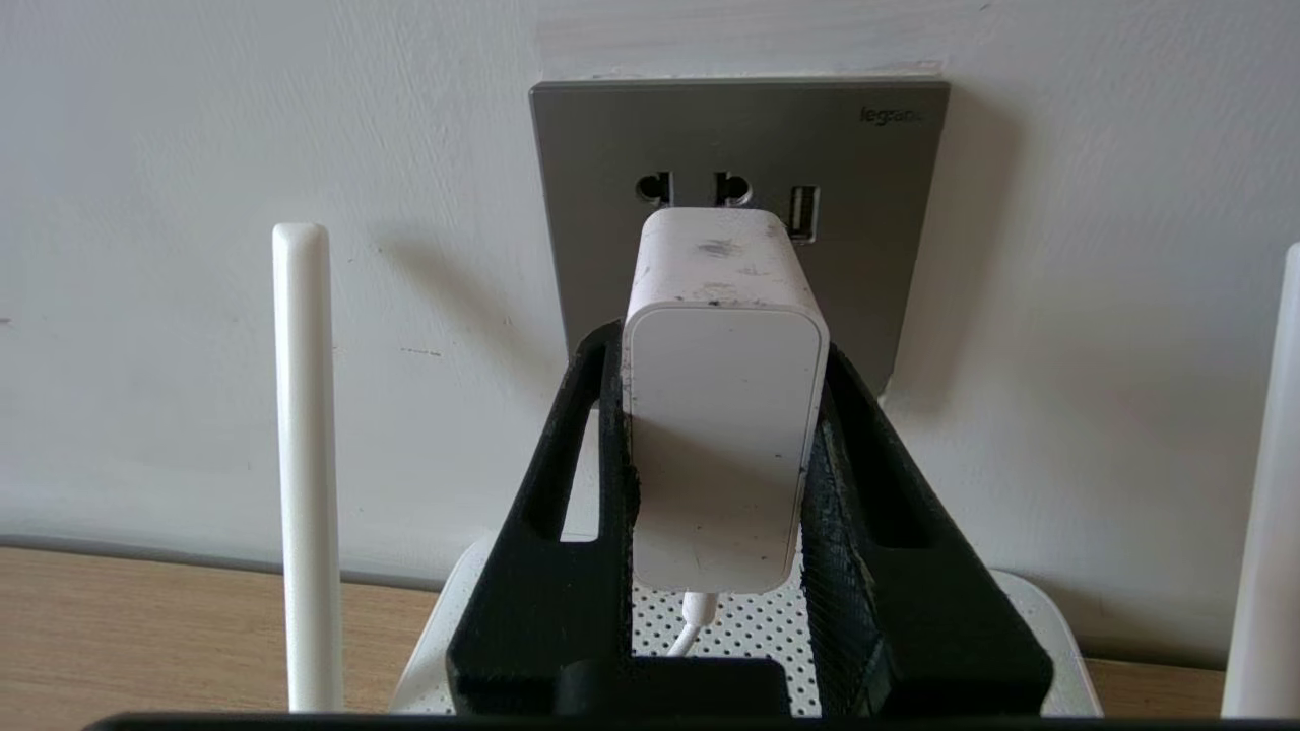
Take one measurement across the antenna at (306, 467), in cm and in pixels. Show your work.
Actual span ≈ 1.3 cm
Endpoints: (280, 468), (334, 466)
Span in the image = √((334 − 280)² + (468 − 466)²) = 54 px
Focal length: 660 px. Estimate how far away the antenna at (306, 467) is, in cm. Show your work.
Distance from the camera = focal length × actual span ÷ span in the image = 660 × 1.3 ÷ 54 = 15.9 cm
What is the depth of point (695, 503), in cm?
11.0
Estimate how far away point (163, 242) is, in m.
0.182
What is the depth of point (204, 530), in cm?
26.0
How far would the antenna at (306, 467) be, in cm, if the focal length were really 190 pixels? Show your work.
Distance from the camera = focal length × actual span ÷ span in the image = 190 × 1.3 ÷ 54 = 4.6 cm
